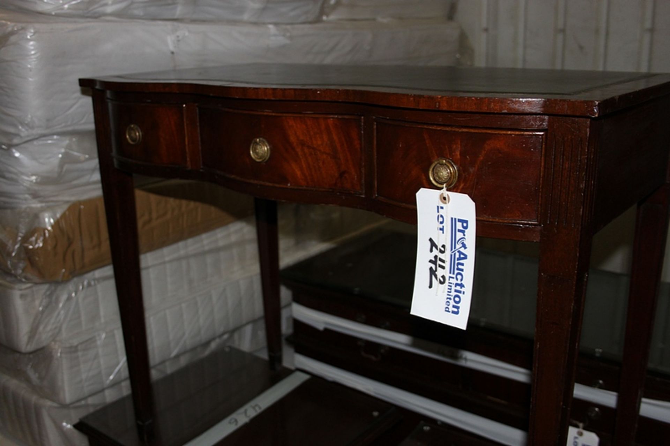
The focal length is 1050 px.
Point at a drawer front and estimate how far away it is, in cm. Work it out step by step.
Location: (474, 161)
Endpoints: (377, 151), (538, 179)
Span in pixels = sqrt((538 - 377)^2 + (179 - 151)^2) = 163 px
Actual span ≈ 19.0 cm
Distance from the camera = focal length * actual span / span in pixels = 1050 * 19.0 / 163 = 122.4 cm
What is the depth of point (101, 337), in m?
1.787
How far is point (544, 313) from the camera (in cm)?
120.1
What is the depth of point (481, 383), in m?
1.772
